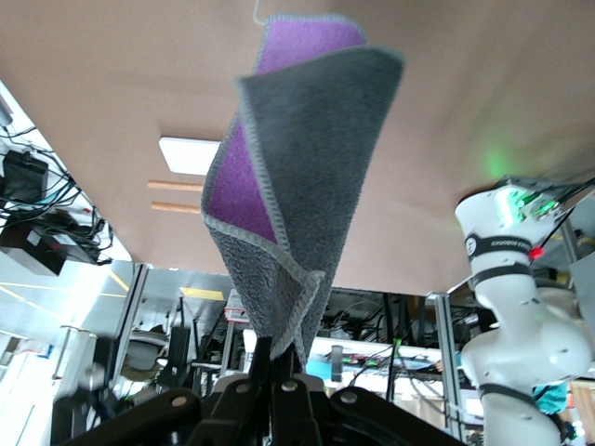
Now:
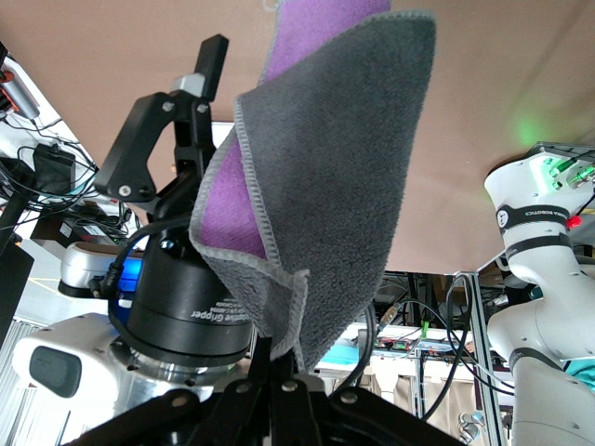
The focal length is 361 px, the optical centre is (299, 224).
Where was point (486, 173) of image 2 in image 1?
[457, 202]
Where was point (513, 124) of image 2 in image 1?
[482, 157]
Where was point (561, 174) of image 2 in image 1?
[525, 206]
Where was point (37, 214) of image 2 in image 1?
[4, 221]
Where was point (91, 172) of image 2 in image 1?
[65, 181]
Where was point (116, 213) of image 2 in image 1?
[89, 223]
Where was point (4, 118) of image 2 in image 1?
out of view
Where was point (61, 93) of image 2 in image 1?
[37, 102]
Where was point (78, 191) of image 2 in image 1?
[50, 200]
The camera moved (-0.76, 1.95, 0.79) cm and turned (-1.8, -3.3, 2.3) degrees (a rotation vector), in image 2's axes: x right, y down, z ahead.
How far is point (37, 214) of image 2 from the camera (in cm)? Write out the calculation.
Match in image 1: (4, 221)
Lens distortion: small
Without the rotation = (4, 221) rotated by (1.8, 3.3, -2.3) degrees = (37, 221)
Disparity in y = 221 - 214 = 7 px, too small to triangulate
Estimated depth ~ 104.0 cm
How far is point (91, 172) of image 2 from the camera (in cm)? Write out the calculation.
Match in image 1: (65, 181)
Lens distortion: small
Without the rotation = (65, 181) rotated by (1.8, 3.3, -2.3) degrees = (91, 180)
Disparity in y = 180 - 172 = 8 px, too small to triangulate
Estimated depth ~ 93.0 cm
